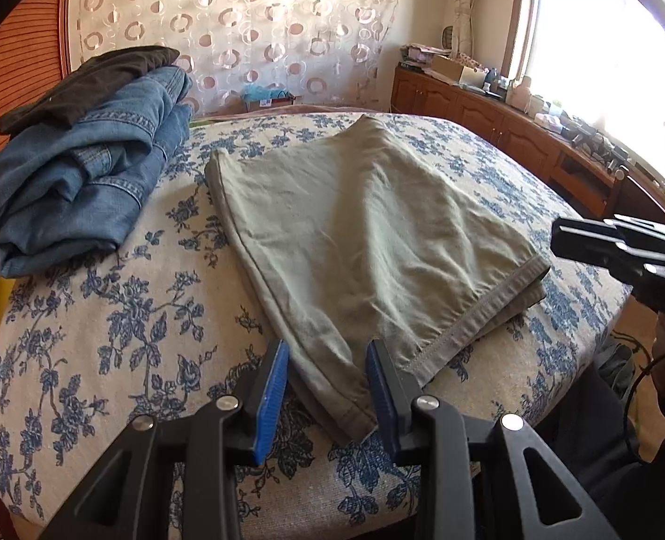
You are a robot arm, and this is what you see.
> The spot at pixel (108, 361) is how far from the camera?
4.7 inches.
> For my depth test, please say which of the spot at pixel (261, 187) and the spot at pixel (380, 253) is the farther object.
The more distant is the spot at pixel (261, 187).
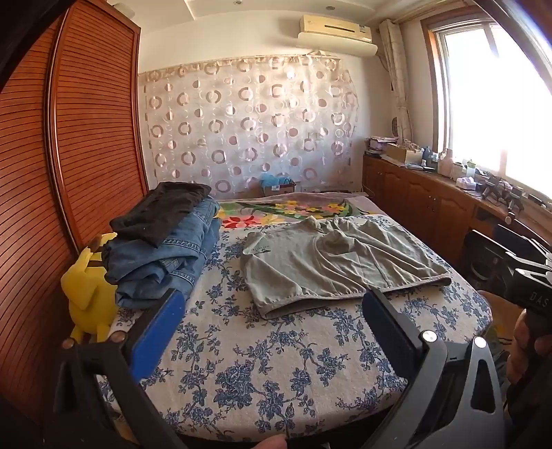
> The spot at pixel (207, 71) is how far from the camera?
63.4 inches.
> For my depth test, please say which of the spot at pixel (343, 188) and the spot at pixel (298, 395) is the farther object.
The more distant is the spot at pixel (343, 188).
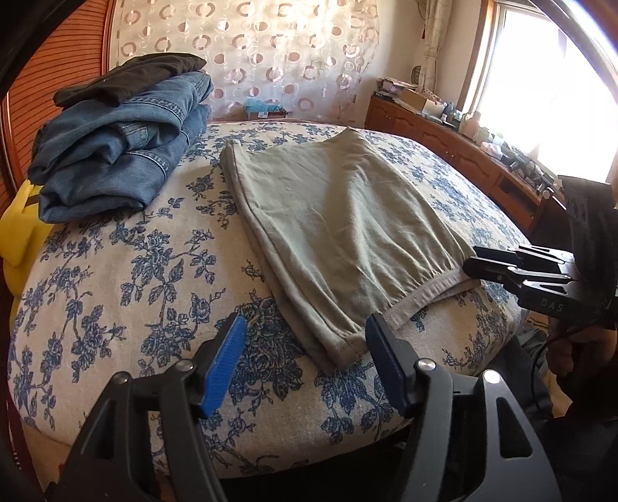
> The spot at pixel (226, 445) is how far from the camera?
3.2 inches.
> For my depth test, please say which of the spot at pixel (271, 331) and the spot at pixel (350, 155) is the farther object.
The more distant is the spot at pixel (350, 155).
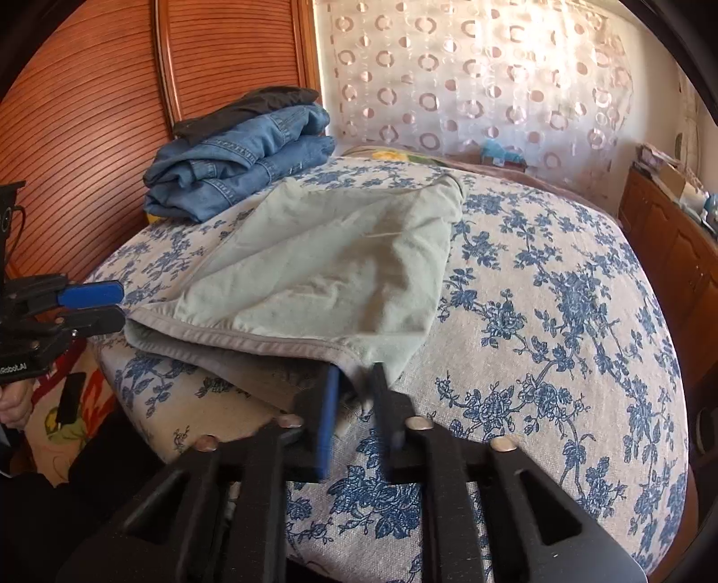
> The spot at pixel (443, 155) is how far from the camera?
70.6 inches.
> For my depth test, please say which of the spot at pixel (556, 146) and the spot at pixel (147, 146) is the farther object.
The more distant is the spot at pixel (556, 146).
